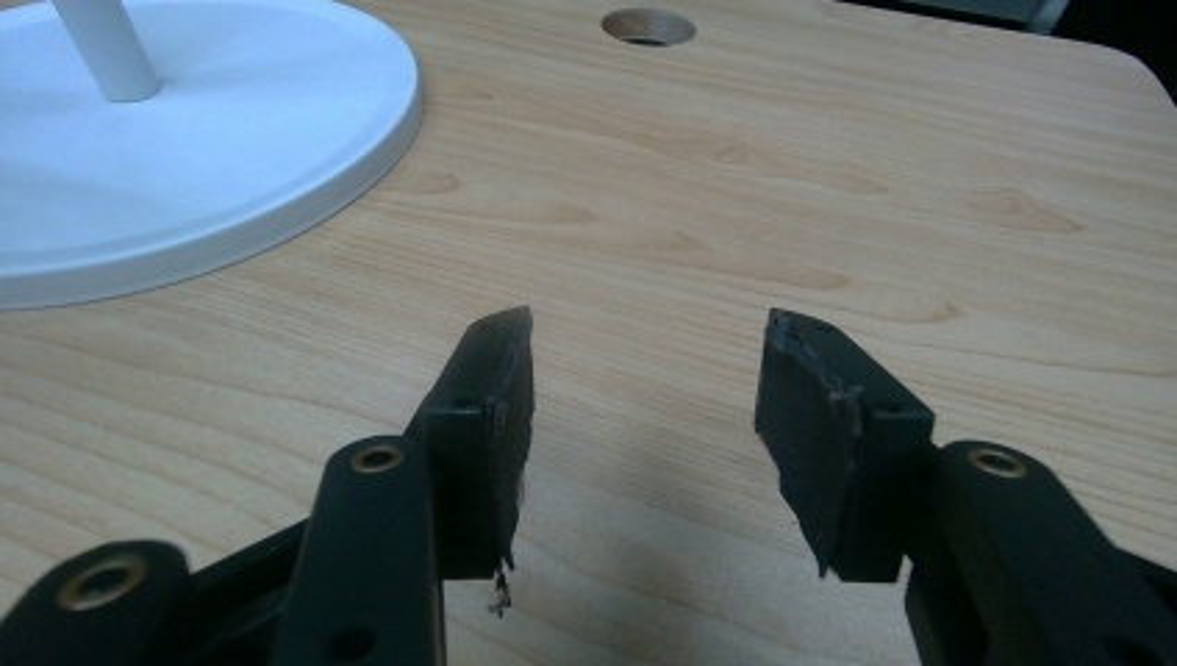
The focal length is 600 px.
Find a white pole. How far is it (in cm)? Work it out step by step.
Location: (123, 79)
Endpoints: (83, 59), (134, 32)
Size in the image = sqrt((134 - 83)**2 + (59 - 32)**2) = 58 px
Physical size ~ 2.0 cm
Distance = focal length * physical size / size in the image = 600 * 2.0 / 58 = 20.7 cm
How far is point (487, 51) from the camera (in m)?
0.281
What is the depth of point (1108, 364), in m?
0.170
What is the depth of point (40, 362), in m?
0.154
